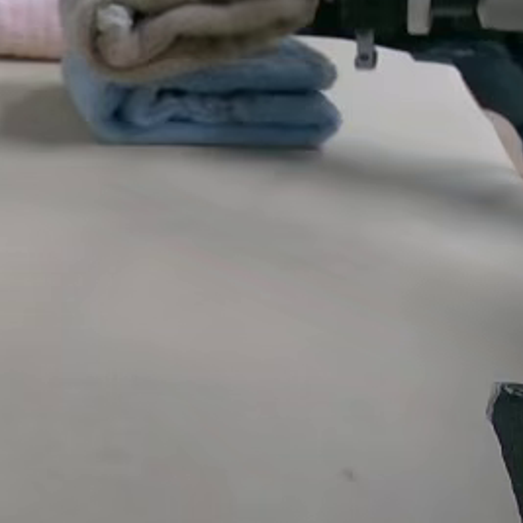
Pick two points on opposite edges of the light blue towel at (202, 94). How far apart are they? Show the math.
True size ~ 15.0 cm
Edges: (71, 94), (322, 94)
Size in pixels = 322 - 71 = 251 px
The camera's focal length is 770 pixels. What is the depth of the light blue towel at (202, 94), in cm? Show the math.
Depth = focal length * true size / size in pixels = 770 * 15.0 / 251 = 46.0 cm
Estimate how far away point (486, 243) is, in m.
0.368
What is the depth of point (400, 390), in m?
0.259
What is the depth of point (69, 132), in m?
0.446
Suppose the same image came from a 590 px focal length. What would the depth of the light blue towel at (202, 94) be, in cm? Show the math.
Depth = focal length * true size / size in pixels = 590 * 15.0 / 251 = 35.3 cm
